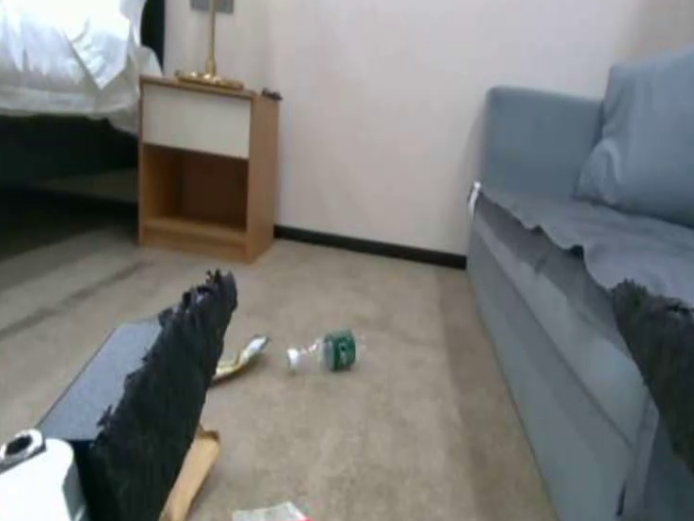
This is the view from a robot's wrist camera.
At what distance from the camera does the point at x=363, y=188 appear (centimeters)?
Around 197.0 cm.
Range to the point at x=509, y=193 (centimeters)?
That's 138.9 cm.
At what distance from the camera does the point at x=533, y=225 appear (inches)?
It's 34.6 in away.
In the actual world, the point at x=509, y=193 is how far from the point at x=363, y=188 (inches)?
Looks like 28.6 in.
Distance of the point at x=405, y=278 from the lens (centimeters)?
It's about 174.1 cm away.
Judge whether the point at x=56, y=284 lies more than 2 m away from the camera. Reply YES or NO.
NO
